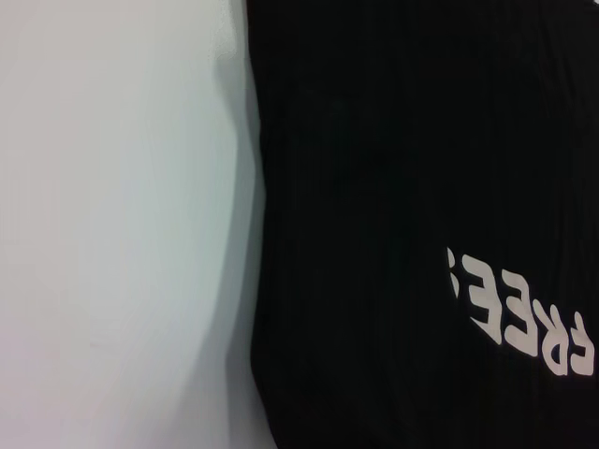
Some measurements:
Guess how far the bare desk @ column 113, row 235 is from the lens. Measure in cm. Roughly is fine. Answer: Approx. 21 cm.
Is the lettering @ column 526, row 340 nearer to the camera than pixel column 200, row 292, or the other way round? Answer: Pixel column 200, row 292.
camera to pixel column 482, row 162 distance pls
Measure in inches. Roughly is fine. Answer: Approx. 16 in.
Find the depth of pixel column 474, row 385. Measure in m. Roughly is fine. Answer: Approx. 0.31 m.
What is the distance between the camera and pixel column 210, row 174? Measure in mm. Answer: Approx. 249 mm.
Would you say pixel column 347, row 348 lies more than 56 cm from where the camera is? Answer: No.
